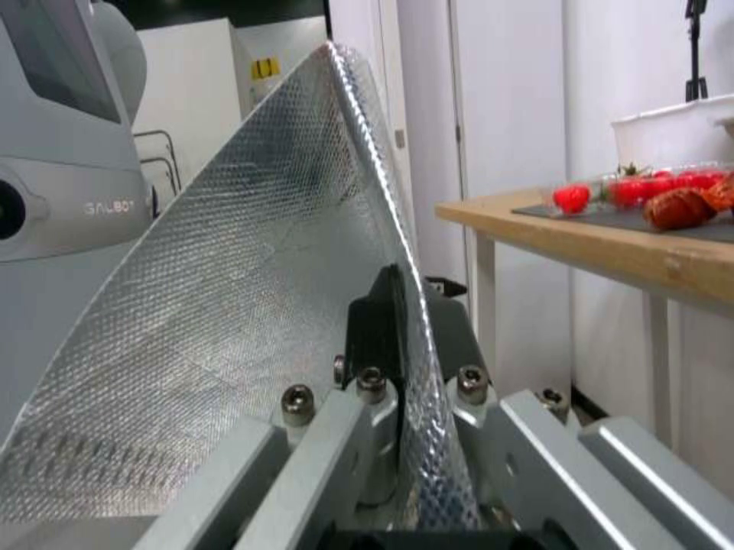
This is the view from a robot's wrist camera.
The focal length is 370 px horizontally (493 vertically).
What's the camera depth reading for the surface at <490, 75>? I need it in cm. 118.9 cm.
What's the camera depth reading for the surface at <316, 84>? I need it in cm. 14.7 cm.
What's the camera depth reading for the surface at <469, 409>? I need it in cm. 9.2 cm.
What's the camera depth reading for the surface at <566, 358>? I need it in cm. 143.1 cm.
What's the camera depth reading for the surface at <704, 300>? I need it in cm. 25.0 cm.
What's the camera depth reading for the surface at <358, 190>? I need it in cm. 16.0 cm.
